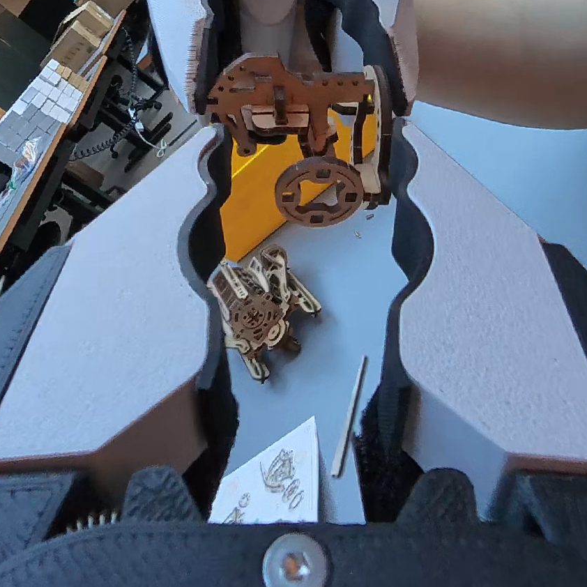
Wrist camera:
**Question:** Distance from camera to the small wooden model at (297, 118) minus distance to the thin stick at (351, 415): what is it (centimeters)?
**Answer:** -33.9 centimeters.

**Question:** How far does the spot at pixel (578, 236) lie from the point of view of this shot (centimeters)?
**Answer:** 39.3 centimeters.

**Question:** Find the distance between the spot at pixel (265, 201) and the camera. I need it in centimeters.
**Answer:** 67.0 centimeters.

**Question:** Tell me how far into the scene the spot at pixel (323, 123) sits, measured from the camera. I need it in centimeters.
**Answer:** 14.0 centimeters.

